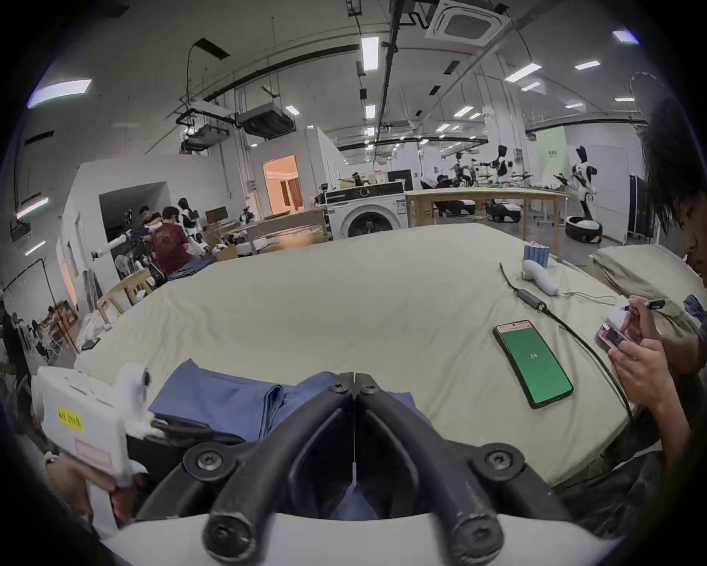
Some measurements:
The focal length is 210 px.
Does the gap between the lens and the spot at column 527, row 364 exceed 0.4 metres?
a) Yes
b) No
b)
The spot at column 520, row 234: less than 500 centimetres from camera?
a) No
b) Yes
b)
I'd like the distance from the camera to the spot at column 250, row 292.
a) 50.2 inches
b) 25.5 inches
b)
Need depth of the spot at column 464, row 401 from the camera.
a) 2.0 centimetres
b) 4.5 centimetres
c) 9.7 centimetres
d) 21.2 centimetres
d)
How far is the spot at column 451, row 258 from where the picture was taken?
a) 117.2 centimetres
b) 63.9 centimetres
b)
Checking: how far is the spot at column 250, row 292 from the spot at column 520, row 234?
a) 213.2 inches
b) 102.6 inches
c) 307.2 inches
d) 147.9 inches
d)
